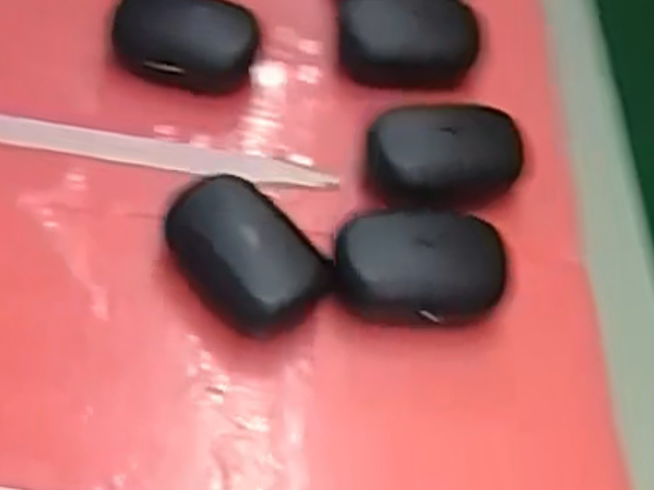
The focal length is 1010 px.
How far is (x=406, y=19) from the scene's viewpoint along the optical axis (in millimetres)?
595

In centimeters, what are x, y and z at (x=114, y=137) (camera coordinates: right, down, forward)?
(-11.5, -5.8, 53.6)

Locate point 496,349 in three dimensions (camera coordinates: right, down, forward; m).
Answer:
(0.082, 0.051, 0.500)

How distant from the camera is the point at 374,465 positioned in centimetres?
45.1

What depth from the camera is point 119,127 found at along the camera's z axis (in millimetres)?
545

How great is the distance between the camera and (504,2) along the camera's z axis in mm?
642

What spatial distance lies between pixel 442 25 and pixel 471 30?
0.017 metres

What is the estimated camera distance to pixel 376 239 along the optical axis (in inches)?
18.94

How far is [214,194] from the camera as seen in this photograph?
48.2cm

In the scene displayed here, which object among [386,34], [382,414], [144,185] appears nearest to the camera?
[382,414]

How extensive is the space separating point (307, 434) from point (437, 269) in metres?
0.101

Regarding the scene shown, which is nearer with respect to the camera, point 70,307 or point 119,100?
point 70,307

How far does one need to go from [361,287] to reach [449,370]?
6.1cm

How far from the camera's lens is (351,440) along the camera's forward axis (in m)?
0.457

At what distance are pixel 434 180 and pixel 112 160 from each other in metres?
0.170

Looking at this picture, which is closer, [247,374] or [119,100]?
[247,374]

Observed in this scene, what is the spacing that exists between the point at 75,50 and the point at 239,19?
98mm

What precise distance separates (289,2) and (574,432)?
317mm

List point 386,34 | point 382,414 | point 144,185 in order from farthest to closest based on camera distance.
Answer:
1. point 386,34
2. point 144,185
3. point 382,414

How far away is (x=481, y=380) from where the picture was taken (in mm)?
492

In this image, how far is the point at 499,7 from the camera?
63.3 centimetres

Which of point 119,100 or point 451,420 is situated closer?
point 451,420

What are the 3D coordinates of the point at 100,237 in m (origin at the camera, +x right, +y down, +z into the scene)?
(-0.114, -0.004, 0.499)
